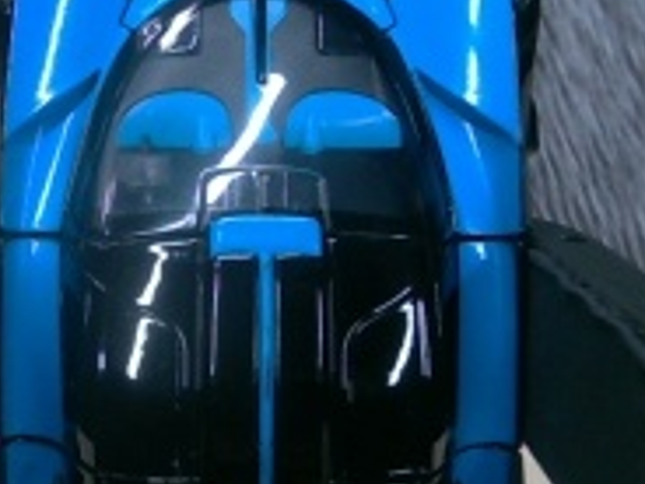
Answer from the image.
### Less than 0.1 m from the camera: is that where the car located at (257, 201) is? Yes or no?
Yes.

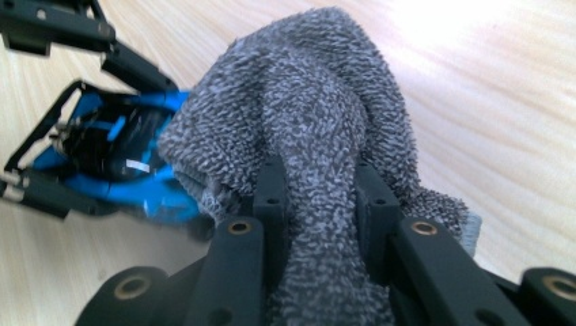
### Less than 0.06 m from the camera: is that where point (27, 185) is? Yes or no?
No.

